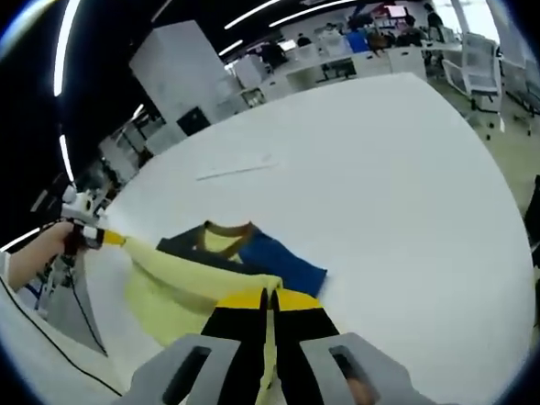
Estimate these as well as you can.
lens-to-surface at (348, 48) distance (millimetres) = 1488
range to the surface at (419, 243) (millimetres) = 161
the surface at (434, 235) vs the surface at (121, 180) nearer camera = surface at (434, 235)
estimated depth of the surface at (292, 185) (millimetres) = 338
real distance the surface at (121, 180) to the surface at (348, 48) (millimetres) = 5920
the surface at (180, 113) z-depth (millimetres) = 2836
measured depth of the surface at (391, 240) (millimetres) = 184
